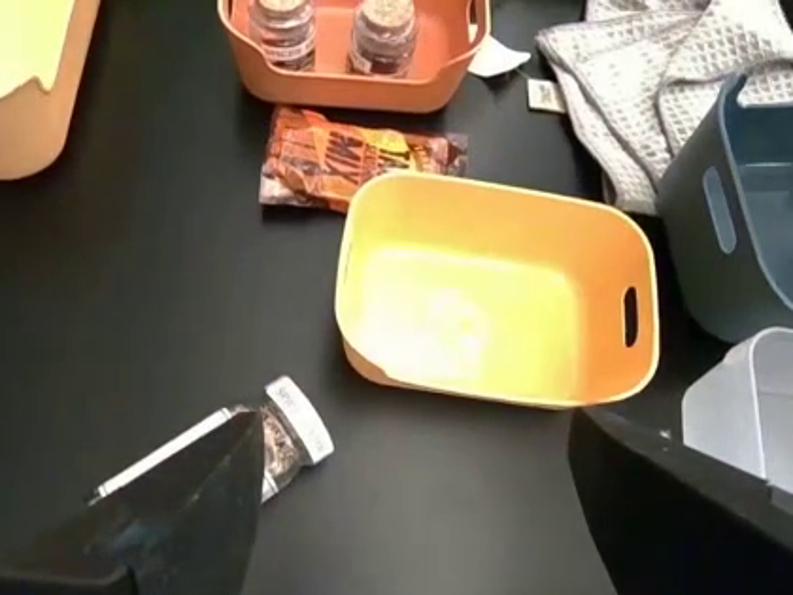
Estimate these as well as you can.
Figure out the distance from the fingertips to the small yellow bin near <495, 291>. Tell me briefly.
About 26.0 centimetres straight-line.
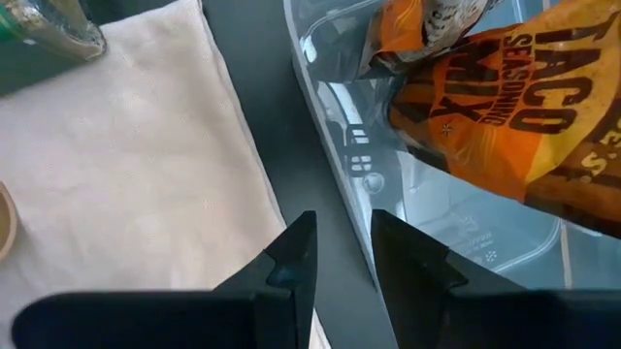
Figure out the distance from the fingertips to the orange taco packet near <505, 97>. Tell me briefly.
About 7.0 centimetres straight-line.
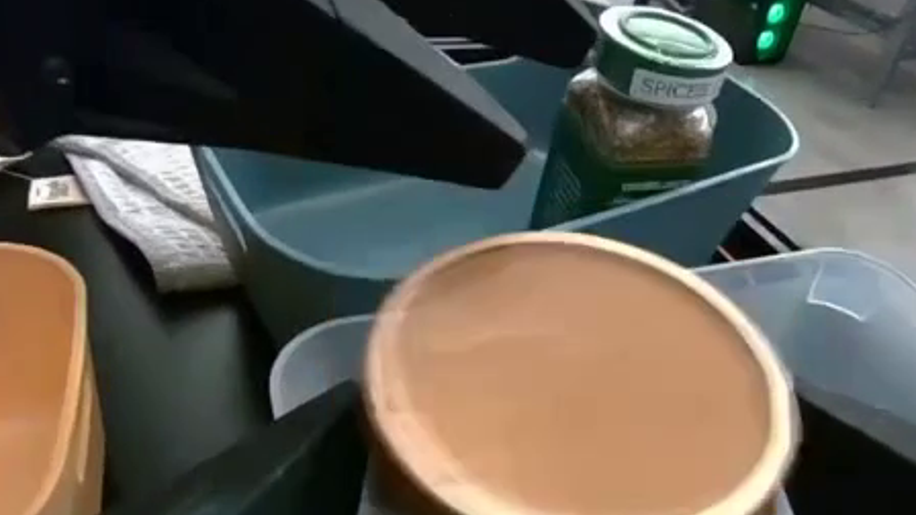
Figure out the distance from the fingertips to the orange-lidded jar near <575, 436>. Tell me briefly.
About 2.2 centimetres straight-line.
